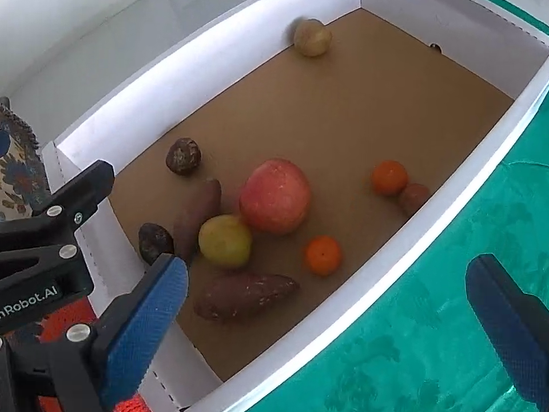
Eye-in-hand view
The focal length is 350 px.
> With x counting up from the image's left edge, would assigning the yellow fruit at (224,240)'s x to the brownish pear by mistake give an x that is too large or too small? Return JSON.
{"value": "too small"}
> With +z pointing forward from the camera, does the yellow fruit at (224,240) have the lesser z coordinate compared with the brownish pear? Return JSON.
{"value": "yes"}
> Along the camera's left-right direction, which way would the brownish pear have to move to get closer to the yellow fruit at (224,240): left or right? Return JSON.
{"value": "left"}
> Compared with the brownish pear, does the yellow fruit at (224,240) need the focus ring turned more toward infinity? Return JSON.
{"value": "no"}
